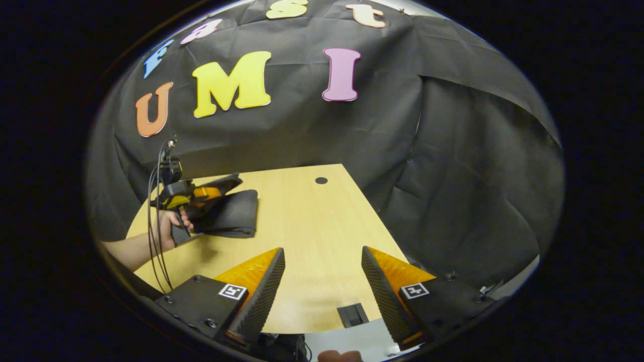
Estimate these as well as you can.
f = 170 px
Operator: Range to the wooden tabletop @ x=312, y=226? Use inches. Leave out the unit.
Robot: 19.6
Operator: Range to point x=359, y=181? Use inches. Leave out the unit.
Robot: 35.5
Operator: Range to point x=298, y=274? Use inches. Leave out the unit.
Robot: 13.7
Operator: Range to point x=230, y=211? Use inches. Leave out the unit.
Robot: 18.5
Operator: Range to point x=329, y=92? Use inches. Leave out the unit.
Robot: 22.7
Operator: Range to point x=192, y=250? Use inches. Leave out the unit.
Robot: 14.1
Operator: Tell me if point x=432, y=208 is nearer to the camera than 20in.
Robot: no
